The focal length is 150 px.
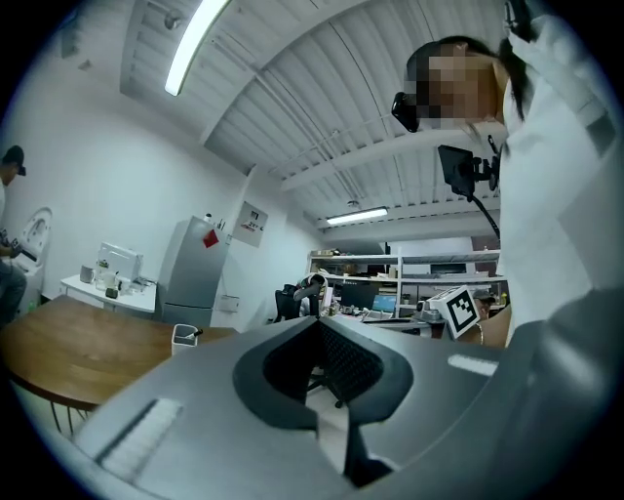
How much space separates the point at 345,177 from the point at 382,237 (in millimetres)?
1749

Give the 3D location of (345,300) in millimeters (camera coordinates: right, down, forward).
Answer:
(519, 892, 2256)

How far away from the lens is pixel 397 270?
2.361m

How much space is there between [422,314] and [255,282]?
7.443 feet

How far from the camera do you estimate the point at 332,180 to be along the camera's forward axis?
2477 millimetres

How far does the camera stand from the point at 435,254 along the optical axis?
203.5cm

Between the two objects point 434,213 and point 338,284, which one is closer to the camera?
point 434,213

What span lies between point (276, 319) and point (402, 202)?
3150mm

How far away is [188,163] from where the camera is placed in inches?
60.70

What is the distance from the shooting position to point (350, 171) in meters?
2.190

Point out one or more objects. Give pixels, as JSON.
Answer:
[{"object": "holder", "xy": [182, 339]}]

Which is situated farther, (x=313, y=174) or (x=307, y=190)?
(x=307, y=190)

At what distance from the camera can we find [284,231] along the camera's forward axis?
2.948 metres

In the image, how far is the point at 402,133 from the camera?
1.389 meters

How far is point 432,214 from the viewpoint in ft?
8.079

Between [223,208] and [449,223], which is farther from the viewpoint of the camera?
[449,223]

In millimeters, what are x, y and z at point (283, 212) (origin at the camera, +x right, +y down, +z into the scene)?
(-571, -619, 2711)

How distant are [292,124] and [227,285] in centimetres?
229.1
